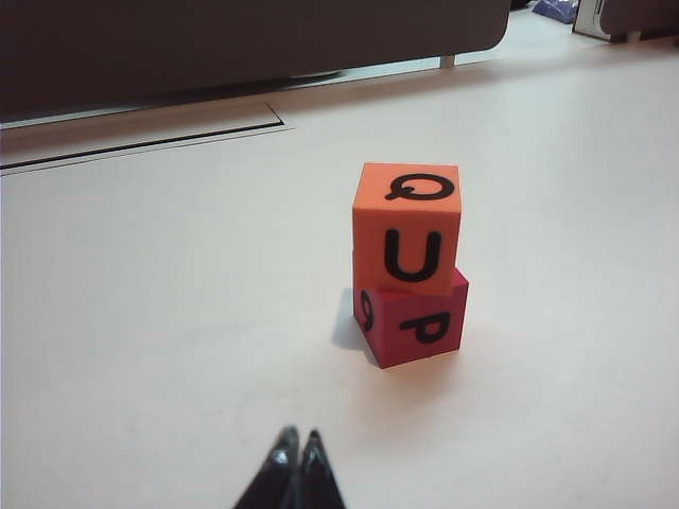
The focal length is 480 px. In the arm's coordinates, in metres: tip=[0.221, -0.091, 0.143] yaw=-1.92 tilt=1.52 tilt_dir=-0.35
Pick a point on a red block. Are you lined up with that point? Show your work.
Red block: at (413, 317)
Where the gripper would land, going straight down: below the picture
Error right in the picture ~ 0.039 m
Error up in the picture ~ 0.147 m
Picture right, in the arm's axes = (cos(yaw), sin(yaw)) = (cos(-1.92), sin(-1.92)) = (-0.342, -0.940)
Picture up, in the arm's axes = (-sin(yaw), cos(yaw)) = (0.940, -0.342)
Move = error right * picture right + error up * picture up = 0.039 * (-0.342, -0.940) + 0.147 * (0.940, -0.342) = (0.125, -0.087) m
Target = tip + move = (0.221, -0.091) + (0.125, -0.087) = (0.346, -0.178) m
Distance to move = sqrt(0.125**2 + (-0.087)**2) = 0.152 m
Lined up (within 0.02 m)? 0.152 >= 0.02, so no
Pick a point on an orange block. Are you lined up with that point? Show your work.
Orange block: at (406, 228)
Where the gripper would land, going straight down: below the picture
Error right in the picture ~ 0.034 m
Error up in the picture ~ 0.146 m
Picture right, in the arm's axes = (cos(yaw), sin(yaw)) = (cos(-1.92), sin(-1.92)) = (-0.342, -0.940)
Picture up, in the arm's axes = (-sin(yaw), cos(yaw)) = (0.940, -0.342)
Move = error right * picture right + error up * picture up = 0.034 * (-0.342, -0.940) + 0.146 * (0.940, -0.342) = (0.126, -0.082) m
Target = tip + move = (0.221, -0.091) + (0.126, -0.082) = (0.347, -0.173) m
Distance to move = sqrt(0.126**2 + (-0.082)**2) = 0.150 m
Lined up (within 0.02 m)? 0.150 >= 0.02, so no
